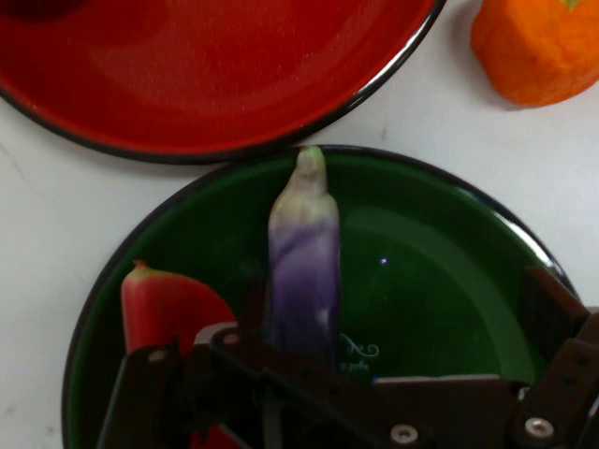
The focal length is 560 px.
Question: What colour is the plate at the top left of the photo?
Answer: The plate at the top left is red with a black rim.

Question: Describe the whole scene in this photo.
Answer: A dark robotic gripper reaches over a green plate holding a purple and cream eggplant-like object and a red object. A red plate with a dark rim sits above it, and an orange rounded object lies at the top right. Everything rests on a white surface.

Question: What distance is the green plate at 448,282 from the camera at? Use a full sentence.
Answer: Relative to the camera, the green plate at 448,282 sits at a depth of 24.3 cm.

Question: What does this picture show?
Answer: It shows a gripper above a green plate with toy-like produce on it, next to a red plate and an orange object on a white surface.

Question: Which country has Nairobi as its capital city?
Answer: Kenya

